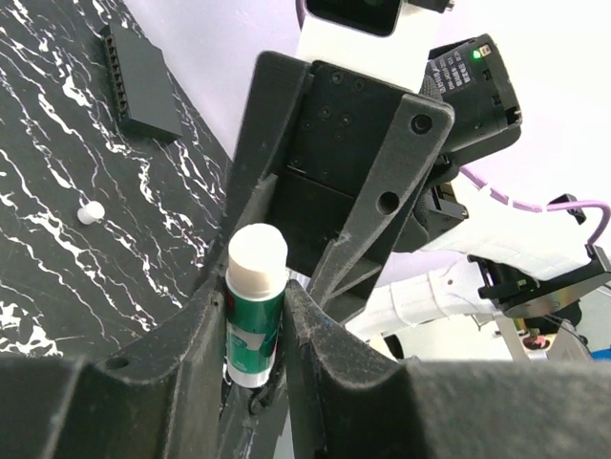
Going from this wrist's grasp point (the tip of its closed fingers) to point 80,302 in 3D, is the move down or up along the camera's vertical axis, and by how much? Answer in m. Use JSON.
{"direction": "down", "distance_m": 0.056}

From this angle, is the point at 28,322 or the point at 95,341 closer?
the point at 28,322

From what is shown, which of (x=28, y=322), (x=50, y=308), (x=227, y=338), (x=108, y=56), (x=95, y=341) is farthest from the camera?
(x=108, y=56)

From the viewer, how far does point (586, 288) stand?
440 millimetres

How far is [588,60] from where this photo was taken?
2.098ft

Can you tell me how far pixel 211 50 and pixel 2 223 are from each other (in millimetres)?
478

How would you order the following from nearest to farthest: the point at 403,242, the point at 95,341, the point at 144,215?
1. the point at 403,242
2. the point at 95,341
3. the point at 144,215

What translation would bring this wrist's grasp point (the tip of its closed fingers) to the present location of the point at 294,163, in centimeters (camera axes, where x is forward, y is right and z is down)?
(4.8, 1.3, -5.0)

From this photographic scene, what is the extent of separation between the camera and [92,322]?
40.0cm

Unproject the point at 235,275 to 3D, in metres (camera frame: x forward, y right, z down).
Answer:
(0.120, -0.021, 0.014)

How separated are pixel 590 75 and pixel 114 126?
0.688 meters

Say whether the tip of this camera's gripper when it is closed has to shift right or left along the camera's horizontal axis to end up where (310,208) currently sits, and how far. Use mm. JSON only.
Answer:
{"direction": "right", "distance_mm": 21}

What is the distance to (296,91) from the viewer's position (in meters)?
0.172

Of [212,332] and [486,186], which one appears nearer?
[212,332]

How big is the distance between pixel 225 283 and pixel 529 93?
696 mm

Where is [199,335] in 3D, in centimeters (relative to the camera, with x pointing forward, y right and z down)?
(8.9, -2.3, 2.3)

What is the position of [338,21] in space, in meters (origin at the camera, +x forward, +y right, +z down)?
(0.183, 0.014, -0.091)

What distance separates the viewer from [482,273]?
1.638ft

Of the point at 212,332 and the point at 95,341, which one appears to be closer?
the point at 212,332

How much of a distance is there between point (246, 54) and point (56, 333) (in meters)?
0.537

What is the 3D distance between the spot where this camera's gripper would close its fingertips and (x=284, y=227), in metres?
0.064

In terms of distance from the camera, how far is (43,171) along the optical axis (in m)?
0.409

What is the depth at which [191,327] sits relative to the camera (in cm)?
9.3

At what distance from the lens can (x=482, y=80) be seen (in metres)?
0.230

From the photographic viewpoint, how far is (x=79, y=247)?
418mm
